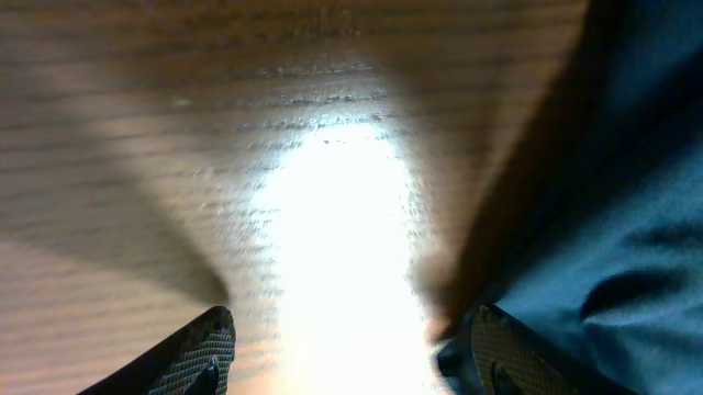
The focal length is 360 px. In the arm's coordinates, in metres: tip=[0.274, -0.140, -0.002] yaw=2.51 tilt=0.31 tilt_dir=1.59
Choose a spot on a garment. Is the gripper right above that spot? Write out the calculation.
Garment: pixel (606, 292)
Spot straight below the gripper: (344, 293)
Error right in the picture ≈ 0.071 m
Error up in the picture ≈ 0.005 m
Picture right, in the arm's axes = (cos(yaw), sin(yaw)) = (cos(2.51), sin(2.51)) = (-0.807, 0.590)
Picture up, in the arm's axes = (-sin(yaw), cos(yaw)) = (-0.590, -0.807)
Move = error right × picture right + error up × picture up = 0.071 × (-0.807, 0.590) + 0.005 × (-0.590, -0.807) = (-0.060, 0.038) m
Target = tip + move = (0.274, -0.140) + (-0.060, 0.038) = (0.214, -0.102) m
Distance to move = √((-0.060)² + 0.038²) = 0.071 m
Lined up (within 0.02 m)? 0.071 ≥ 0.02, so no
